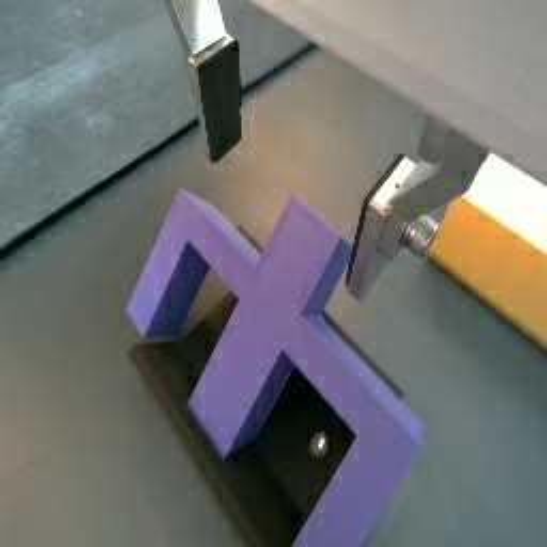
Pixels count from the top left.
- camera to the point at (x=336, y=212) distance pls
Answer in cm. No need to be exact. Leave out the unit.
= 29
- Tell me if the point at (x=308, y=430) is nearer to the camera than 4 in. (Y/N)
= N.
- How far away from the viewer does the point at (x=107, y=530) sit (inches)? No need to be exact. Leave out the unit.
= 7
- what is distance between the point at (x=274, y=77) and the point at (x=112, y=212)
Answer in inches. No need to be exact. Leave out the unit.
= 9
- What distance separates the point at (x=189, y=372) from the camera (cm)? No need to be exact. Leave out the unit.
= 20
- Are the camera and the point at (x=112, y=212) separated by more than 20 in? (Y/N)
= N.
